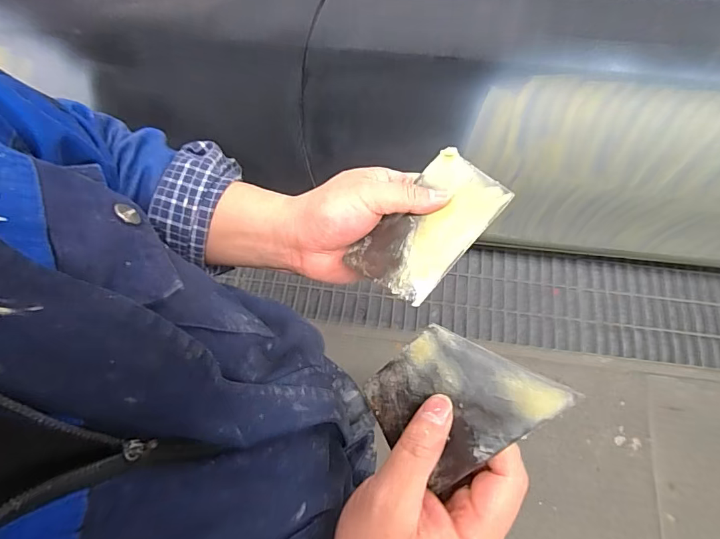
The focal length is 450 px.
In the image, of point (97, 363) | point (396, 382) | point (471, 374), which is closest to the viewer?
point (97, 363)

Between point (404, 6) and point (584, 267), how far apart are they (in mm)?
1138

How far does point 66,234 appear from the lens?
0.207 metres

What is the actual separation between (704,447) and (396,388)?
58.23 inches

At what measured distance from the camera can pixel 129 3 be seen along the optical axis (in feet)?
2.358

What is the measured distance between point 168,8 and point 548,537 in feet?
4.843

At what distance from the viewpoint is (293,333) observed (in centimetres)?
34.9

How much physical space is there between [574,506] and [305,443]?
127.6 cm

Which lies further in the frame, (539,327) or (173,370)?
(539,327)

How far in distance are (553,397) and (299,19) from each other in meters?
0.687

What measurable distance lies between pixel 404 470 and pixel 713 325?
5.322 feet

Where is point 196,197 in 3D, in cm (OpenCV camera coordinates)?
(-12.6, -5.6, 34.5)

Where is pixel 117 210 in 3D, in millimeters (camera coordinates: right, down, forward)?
(-128, -31, 234)

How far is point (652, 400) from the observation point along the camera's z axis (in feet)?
4.298

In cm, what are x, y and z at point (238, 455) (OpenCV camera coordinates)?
(-6.4, 9.7, 23.4)

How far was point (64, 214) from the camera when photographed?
21.2 centimetres

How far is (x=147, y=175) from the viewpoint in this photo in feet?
1.152

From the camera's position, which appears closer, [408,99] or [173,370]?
[173,370]

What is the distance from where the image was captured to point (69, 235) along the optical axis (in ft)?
0.681

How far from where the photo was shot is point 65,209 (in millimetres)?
215

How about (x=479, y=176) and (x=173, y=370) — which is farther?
(x=479, y=176)

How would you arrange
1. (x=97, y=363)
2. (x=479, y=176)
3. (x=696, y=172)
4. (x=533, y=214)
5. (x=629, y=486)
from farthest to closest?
1. (x=629, y=486)
2. (x=533, y=214)
3. (x=696, y=172)
4. (x=479, y=176)
5. (x=97, y=363)

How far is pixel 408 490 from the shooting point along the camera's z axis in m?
0.212
